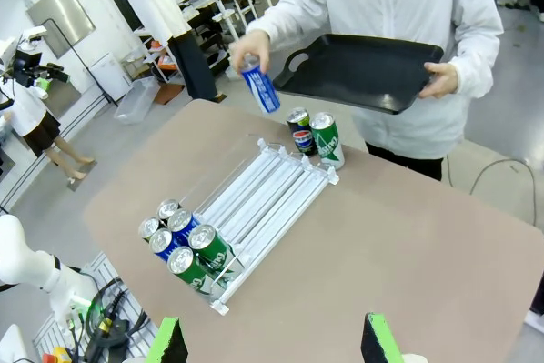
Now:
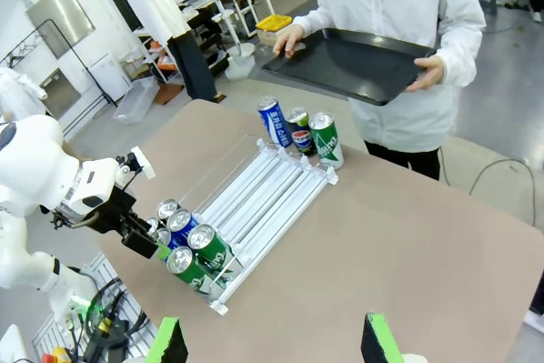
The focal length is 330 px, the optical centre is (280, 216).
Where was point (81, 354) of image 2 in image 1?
[81, 354]
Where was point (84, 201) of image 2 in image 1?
moved
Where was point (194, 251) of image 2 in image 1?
[194, 251]
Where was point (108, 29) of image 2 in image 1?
[109, 29]
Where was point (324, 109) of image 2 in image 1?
[325, 109]
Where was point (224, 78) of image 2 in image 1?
[224, 78]
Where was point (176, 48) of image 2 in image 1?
[176, 48]
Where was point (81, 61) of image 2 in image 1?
[81, 60]
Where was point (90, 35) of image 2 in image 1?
[90, 34]
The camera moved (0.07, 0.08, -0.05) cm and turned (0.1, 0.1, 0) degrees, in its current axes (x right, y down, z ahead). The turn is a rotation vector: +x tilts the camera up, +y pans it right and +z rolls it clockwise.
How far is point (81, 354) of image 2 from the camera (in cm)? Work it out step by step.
In image 1: (81, 354)
Lens distortion: too large to triangulate
Estimated depth ≈ 82.1 cm
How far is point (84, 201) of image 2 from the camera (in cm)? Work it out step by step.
In image 1: it moved, so can't triangulate
Estimated depth ≈ 40.6 cm
